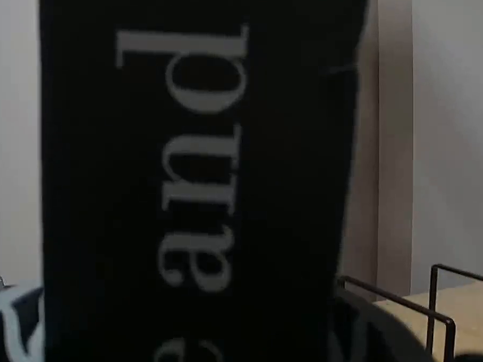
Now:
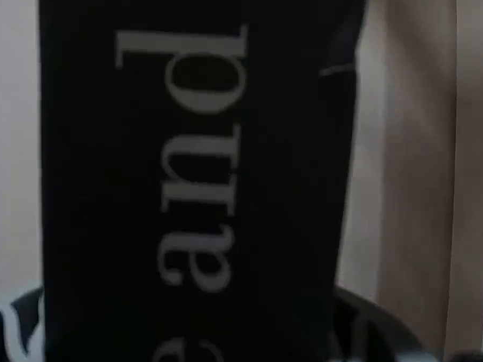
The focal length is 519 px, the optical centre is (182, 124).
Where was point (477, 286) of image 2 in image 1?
[402, 239]
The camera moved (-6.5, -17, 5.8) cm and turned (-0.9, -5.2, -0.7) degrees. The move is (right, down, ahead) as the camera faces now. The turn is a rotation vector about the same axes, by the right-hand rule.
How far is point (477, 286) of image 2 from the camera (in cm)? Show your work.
Match in image 1: (402, 239)
Lens distortion: too large to triangulate
Depth ≈ 176.1 cm
